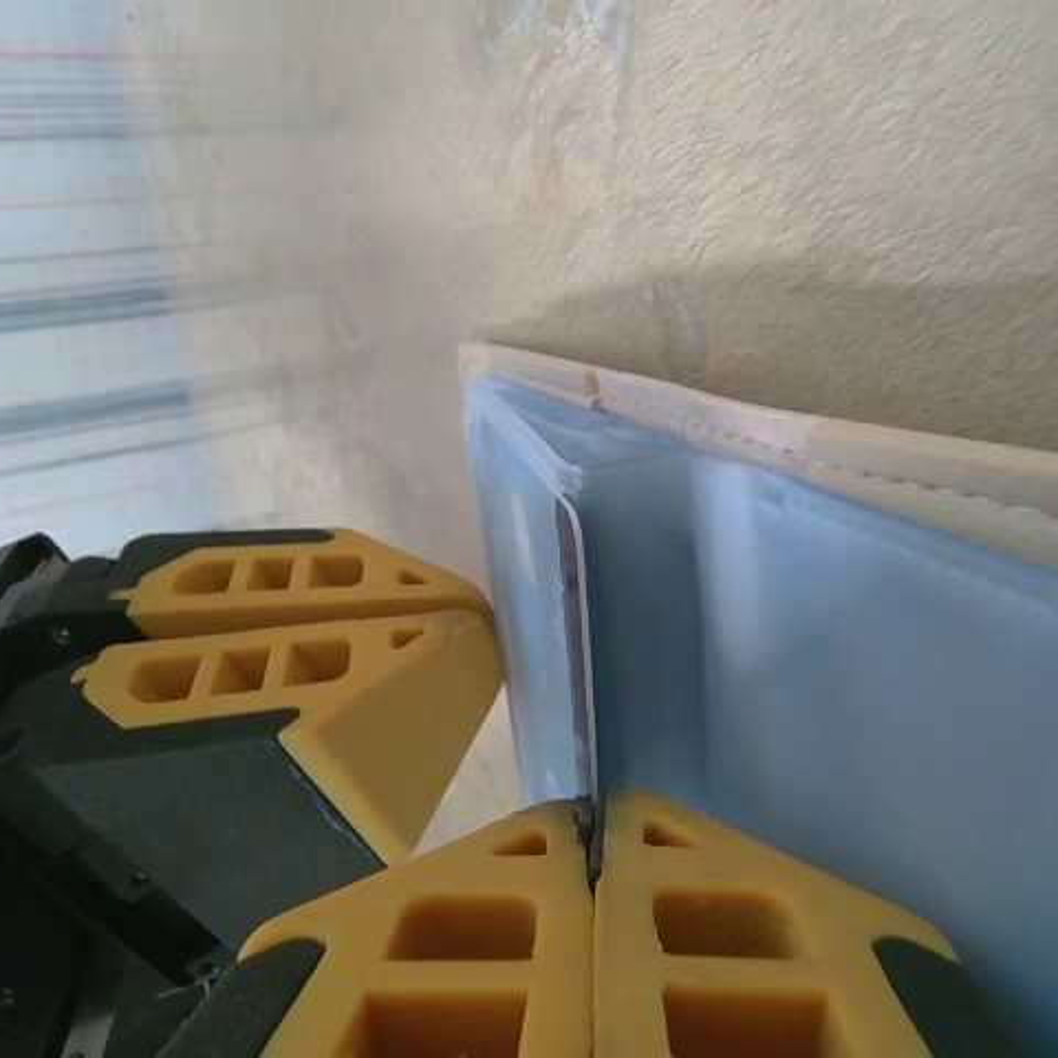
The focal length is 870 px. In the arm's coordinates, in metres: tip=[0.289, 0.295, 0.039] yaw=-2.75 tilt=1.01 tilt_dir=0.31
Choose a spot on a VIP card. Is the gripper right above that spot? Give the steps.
VIP card: pixel (580, 662)
Where the gripper would land: (744, 772)
Offset right in the image ≈ -0.013 m
Offset up in the image ≈ 0.013 m
Image right, in the arm's axes = (cos(yaw), sin(yaw)) = (cos(-2.75), sin(-2.75)) = (-0.924, -0.382)
Image up, in the arm's axes = (-sin(yaw), cos(yaw)) = (0.382, -0.924)
Move = offset right * image right + offset up * image up = -0.013 * (-0.924, -0.382) + 0.013 * (0.382, -0.924) = (0.017, -0.007) m
New position = tip + move = (0.289, 0.295) + (0.017, -0.007) = (0.306, 0.288) m
Distance to move = sqrt(0.017^2 + (-0.007)^2) = 0.018 m
Lined up (within 0.02 m)? 0.018 < 0.02, so yes
